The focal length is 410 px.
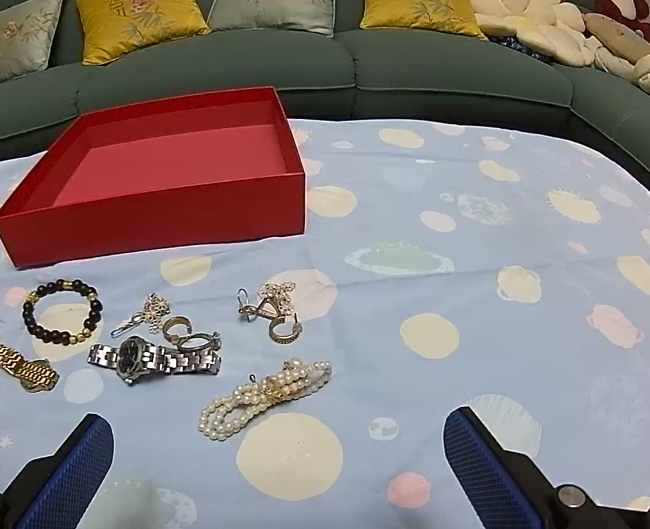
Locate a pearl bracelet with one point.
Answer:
(265,397)

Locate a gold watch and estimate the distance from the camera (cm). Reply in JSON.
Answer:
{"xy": [24, 369], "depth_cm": 18.4}

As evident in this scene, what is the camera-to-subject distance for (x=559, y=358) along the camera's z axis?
8.37 inches

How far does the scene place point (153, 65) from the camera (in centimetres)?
88.1

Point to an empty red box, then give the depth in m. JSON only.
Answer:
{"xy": [169, 163], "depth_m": 0.388}

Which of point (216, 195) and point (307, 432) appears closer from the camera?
point (307, 432)

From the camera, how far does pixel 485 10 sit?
119.2cm

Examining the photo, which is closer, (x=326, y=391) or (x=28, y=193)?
(x=326, y=391)

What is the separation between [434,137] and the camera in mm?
451

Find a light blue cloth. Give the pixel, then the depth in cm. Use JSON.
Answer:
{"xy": [506, 295], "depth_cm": 25.2}

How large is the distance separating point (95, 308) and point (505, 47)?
1.34m

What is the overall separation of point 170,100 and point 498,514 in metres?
0.48

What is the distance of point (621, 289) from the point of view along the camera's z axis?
0.862 ft

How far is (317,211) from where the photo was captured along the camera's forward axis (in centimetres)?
31.9

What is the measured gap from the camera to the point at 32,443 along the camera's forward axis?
0.503 feet

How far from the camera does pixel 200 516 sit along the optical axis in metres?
0.14

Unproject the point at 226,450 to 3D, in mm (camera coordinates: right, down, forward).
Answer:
(-44, 85, 167)

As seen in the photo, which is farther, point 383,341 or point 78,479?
point 383,341

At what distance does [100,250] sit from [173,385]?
136mm

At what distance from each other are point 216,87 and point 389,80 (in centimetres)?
41.4

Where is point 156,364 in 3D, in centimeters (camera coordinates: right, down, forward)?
(-8.5, 5.0, 18.8)

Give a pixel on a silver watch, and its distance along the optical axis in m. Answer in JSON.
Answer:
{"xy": [153, 361], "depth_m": 0.188}

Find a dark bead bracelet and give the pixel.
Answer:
(62, 312)
